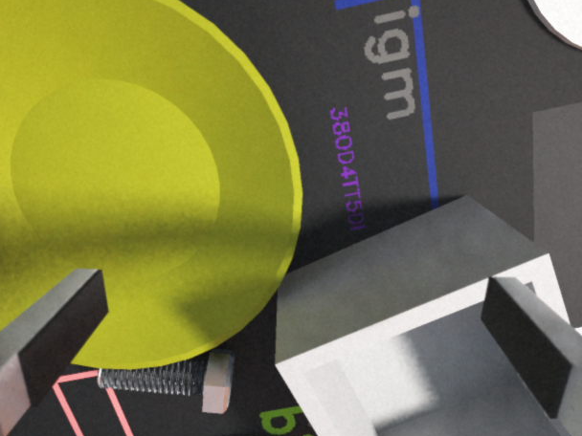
Tell me which of the bin seen at column 424, row 364 and the spot at pixel column 578, row 171 sits nearer to the lens.
A: the bin seen at column 424, row 364 B: the spot at pixel column 578, row 171
-> B: the spot at pixel column 578, row 171
Tell me which of the bolt seen at column 180, row 379 and the spot at pixel column 348, row 293 sits nearer to the lens.
A: the bolt seen at column 180, row 379 B: the spot at pixel column 348, row 293
-> B: the spot at pixel column 348, row 293
Tell me which of the spot at pixel column 150, row 10 and the spot at pixel column 308, row 88 sits nearer to the lens.
A: the spot at pixel column 150, row 10 B: the spot at pixel column 308, row 88
-> A: the spot at pixel column 150, row 10
